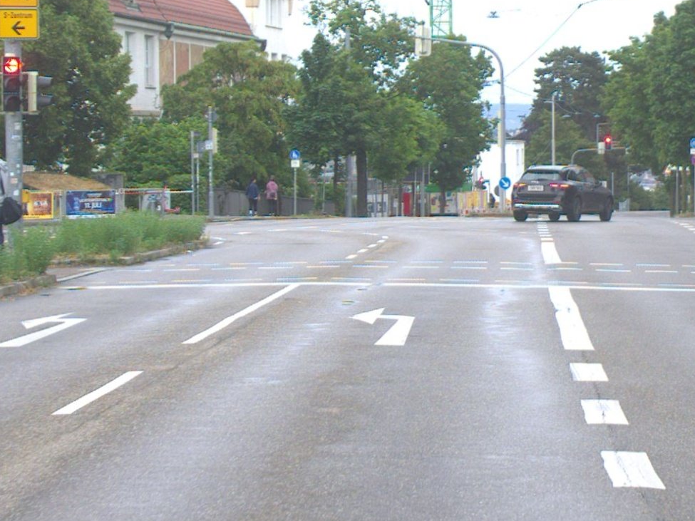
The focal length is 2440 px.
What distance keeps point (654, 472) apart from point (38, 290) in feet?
58.8

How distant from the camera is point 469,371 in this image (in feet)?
58.7

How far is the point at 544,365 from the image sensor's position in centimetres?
1866

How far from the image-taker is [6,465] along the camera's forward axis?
12.3 meters

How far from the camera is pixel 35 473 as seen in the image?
11739 millimetres

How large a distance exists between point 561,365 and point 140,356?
326 centimetres

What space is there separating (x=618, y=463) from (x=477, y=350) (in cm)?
747

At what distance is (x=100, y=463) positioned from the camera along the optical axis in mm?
12233

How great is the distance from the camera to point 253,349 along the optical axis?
1965cm

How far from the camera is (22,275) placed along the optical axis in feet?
97.0

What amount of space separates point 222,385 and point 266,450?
3.64m

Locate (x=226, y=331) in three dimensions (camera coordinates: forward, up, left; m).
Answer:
(21.91, -0.63, 1.09)

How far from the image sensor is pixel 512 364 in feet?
61.4

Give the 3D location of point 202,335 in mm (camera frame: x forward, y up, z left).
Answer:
(21390, -652, 1272)

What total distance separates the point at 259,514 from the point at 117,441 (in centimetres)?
279

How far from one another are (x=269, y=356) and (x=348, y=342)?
171 centimetres

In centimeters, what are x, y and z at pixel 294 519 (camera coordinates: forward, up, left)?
(1057, -111, 23)

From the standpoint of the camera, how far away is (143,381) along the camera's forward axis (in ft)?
55.0
